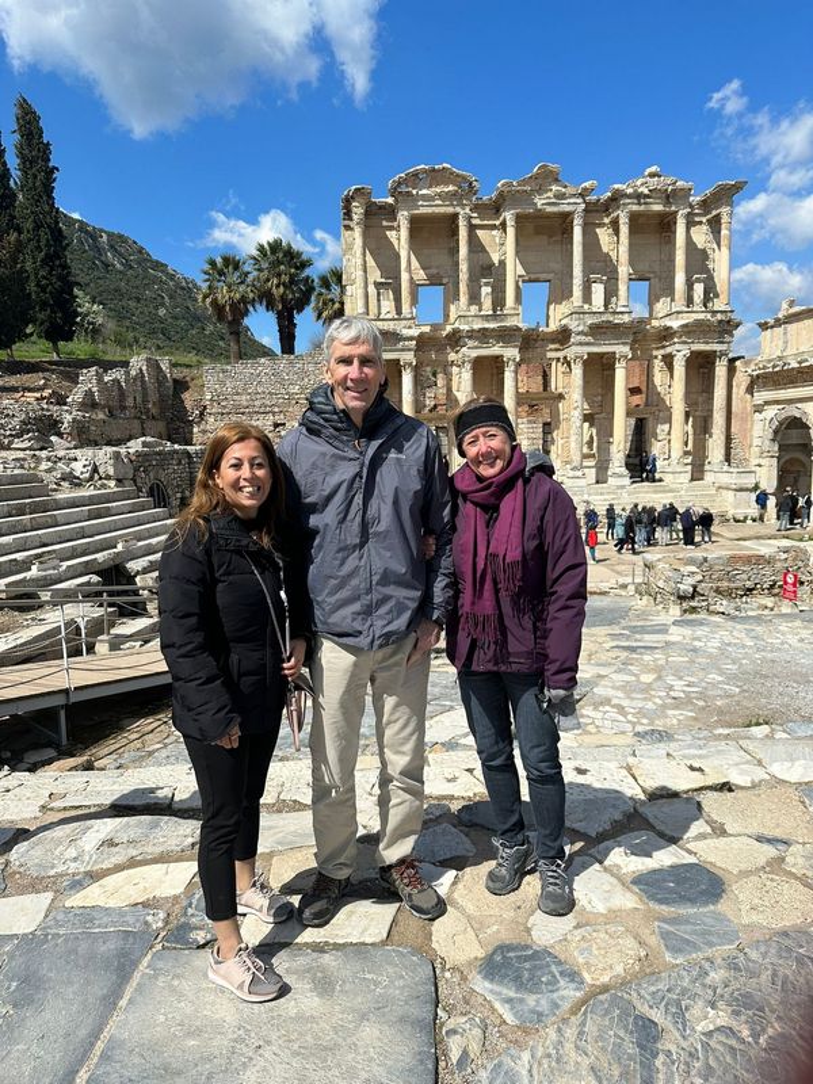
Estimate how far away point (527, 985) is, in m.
2.047
